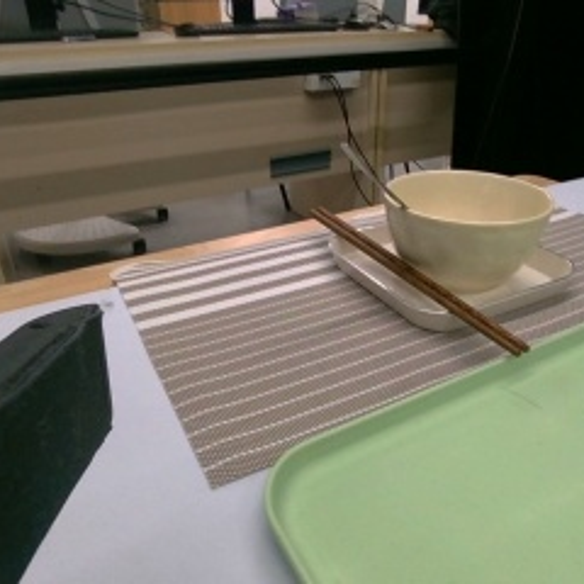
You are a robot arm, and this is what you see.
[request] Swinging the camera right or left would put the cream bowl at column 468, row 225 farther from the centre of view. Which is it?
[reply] left
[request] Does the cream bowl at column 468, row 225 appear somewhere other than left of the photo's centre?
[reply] yes
